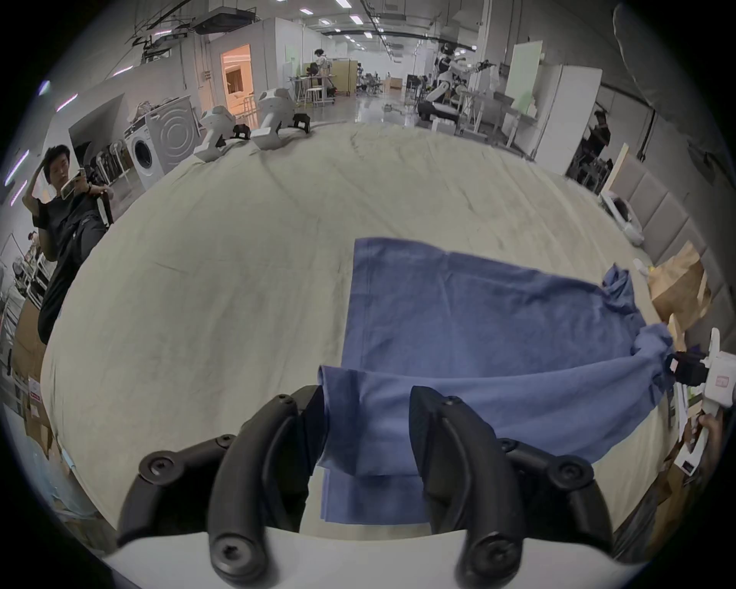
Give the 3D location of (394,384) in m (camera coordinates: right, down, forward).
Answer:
(0.020, 0.067, 0.155)

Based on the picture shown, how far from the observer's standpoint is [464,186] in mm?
361

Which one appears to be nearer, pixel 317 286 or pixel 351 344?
pixel 351 344

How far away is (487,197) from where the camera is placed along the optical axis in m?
0.348

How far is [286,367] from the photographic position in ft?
0.540

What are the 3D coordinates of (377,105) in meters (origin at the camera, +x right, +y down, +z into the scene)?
(0.198, -4.082, 3.508)

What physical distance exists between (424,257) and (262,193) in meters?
0.284

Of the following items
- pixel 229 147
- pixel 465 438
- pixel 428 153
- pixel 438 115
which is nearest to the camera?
pixel 465 438

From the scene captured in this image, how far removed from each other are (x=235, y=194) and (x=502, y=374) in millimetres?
465

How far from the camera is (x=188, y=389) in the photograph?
0.463ft

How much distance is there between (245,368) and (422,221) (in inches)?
10.70

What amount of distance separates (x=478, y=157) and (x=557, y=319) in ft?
1.747

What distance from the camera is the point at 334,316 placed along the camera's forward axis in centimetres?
19.3

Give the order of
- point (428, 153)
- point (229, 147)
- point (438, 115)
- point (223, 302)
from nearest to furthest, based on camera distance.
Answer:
point (223, 302) < point (428, 153) < point (229, 147) < point (438, 115)

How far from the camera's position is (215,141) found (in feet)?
1.502

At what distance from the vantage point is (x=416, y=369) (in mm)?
168

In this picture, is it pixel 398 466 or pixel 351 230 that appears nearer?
pixel 398 466

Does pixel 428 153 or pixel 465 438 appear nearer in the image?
pixel 465 438

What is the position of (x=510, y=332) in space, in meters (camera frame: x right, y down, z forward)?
(0.146, 0.038, 0.191)

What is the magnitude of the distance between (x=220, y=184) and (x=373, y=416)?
1.607 feet

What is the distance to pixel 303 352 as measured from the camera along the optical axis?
172 millimetres

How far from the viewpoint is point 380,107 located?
338.4 cm

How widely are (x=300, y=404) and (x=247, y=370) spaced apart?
0.335 feet
